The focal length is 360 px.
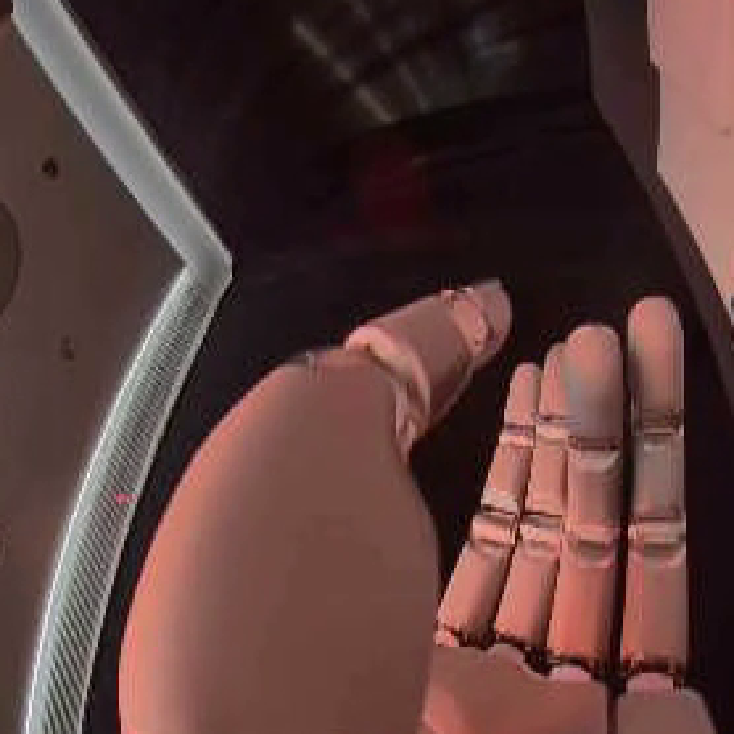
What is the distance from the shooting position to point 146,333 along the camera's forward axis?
1.427 m

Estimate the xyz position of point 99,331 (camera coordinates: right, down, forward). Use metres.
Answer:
(-1.108, -0.154, 1.277)

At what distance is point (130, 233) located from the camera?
143.7 cm

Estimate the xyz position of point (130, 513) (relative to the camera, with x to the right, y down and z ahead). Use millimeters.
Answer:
(-951, 422, 1210)

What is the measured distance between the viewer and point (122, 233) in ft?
4.626

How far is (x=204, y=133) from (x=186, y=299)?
2.077 feet

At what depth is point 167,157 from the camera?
166.0 centimetres

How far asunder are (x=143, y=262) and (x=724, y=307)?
1855 mm

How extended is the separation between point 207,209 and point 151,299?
0.563 metres

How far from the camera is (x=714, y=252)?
219mm

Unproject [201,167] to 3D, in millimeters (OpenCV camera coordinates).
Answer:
(-840, -818, 1656)

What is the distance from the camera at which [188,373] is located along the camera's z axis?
4.925ft

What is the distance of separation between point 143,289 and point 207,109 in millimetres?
691

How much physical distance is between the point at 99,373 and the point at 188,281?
1.772 feet

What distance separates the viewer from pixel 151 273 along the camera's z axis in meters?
1.491

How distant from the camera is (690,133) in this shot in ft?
0.711

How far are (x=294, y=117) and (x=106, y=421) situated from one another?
3.941ft

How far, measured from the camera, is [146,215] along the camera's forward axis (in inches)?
59.53
